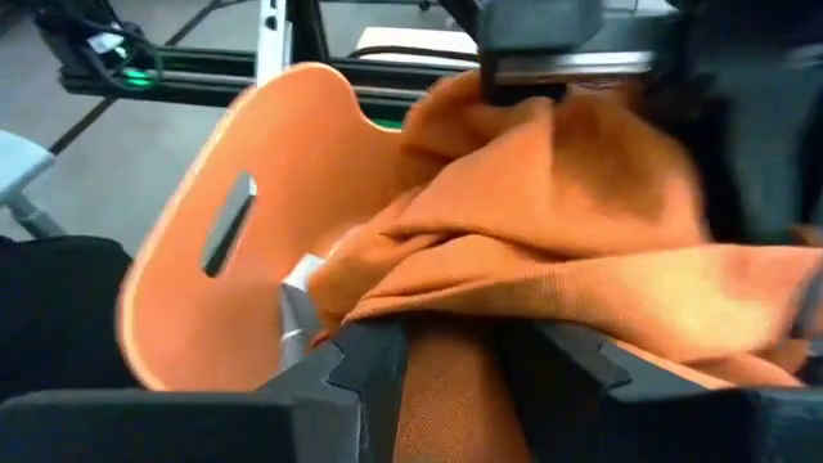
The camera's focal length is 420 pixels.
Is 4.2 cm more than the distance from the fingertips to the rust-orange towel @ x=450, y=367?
yes

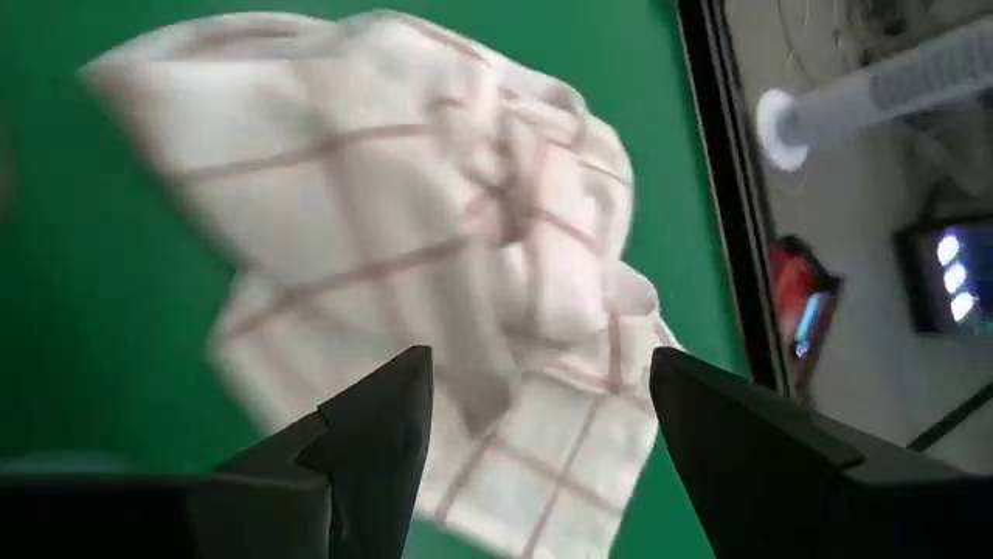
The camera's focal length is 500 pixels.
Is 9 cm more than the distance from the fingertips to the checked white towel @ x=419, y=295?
no

